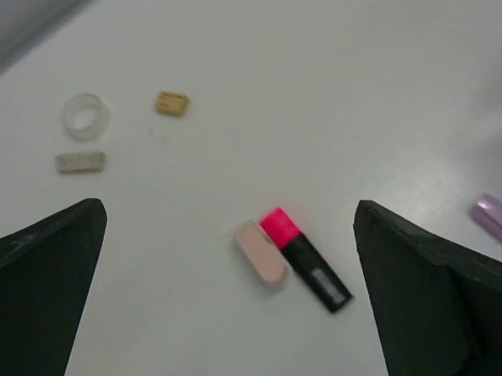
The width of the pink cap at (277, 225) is 3 centimeters.
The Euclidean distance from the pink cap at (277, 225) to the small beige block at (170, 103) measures 18 centimeters.
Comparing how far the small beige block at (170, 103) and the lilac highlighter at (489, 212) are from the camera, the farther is the small beige block.
